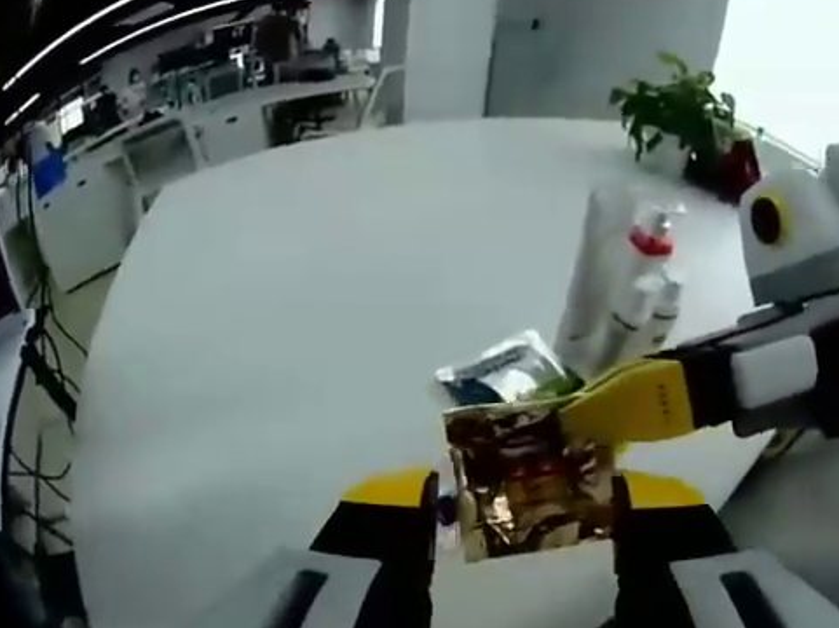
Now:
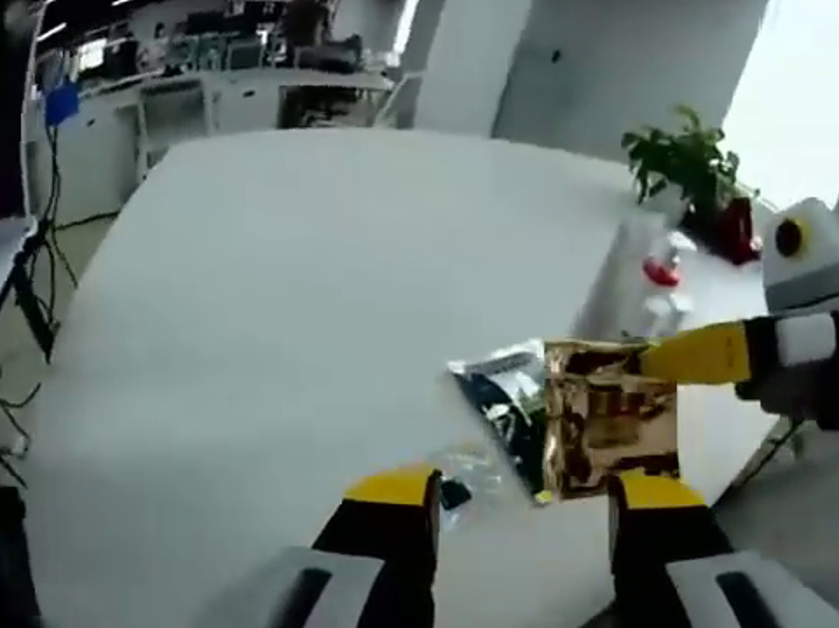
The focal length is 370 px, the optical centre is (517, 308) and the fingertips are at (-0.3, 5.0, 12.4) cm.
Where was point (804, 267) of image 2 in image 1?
[789, 257]
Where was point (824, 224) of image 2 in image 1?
[808, 198]
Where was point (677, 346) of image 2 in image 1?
[606, 396]
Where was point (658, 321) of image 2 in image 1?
[650, 298]
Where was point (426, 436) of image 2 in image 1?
[421, 445]
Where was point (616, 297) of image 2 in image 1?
[602, 276]
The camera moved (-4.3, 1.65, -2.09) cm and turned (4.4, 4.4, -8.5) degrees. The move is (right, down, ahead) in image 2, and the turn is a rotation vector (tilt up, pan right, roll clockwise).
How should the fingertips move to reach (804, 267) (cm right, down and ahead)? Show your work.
Match in image 1: (789, 257)
Lens distortion: too large to triangulate
Depth by eye ≈ 17.1 cm
Right of the camera ≈ 17.2 cm
Down from the camera ≈ -2.4 cm
Offset = (right, down, depth) − fingertips = (17.2, -2.4, 17.1) − (-0.3, 5.0, 12.4) = (17.5, -7.4, 4.7) cm
Between the fingers? no
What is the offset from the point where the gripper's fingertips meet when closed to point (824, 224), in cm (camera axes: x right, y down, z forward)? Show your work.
Match in image 1: (808, 198)
Lens distortion: too large to triangulate
Depth by eye ≈ 15.7 cm
Right of the camera ≈ 18.0 cm
Down from the camera ≈ -4.9 cm
Offset = (right, down, depth) − fingertips = (18.0, -4.9, 15.7) − (-0.3, 5.0, 12.4) = (18.3, -9.9, 3.3) cm
Between the fingers? no
